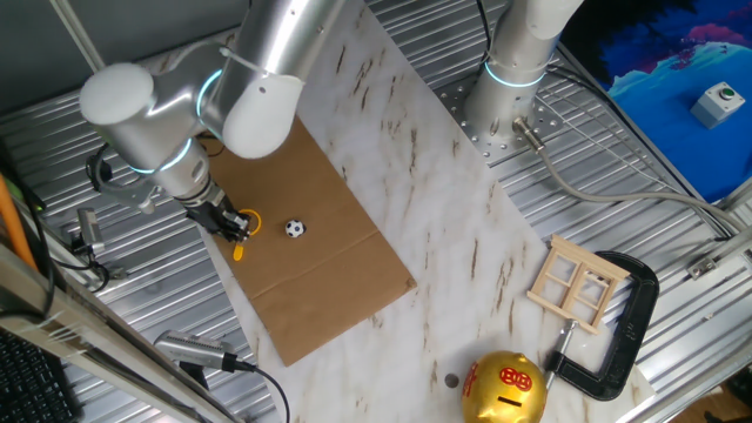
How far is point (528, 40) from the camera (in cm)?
97.2
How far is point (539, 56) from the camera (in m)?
1.012
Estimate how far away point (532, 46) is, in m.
0.983
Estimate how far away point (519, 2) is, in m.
0.920
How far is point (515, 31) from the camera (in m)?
0.972
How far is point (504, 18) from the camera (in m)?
0.987
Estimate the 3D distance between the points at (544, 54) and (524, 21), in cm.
9.9
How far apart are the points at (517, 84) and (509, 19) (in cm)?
14.2
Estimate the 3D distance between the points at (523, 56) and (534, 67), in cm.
4.0
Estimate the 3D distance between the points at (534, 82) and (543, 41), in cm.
11.6
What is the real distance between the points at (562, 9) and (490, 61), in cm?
18.6
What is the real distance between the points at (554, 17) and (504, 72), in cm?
15.6
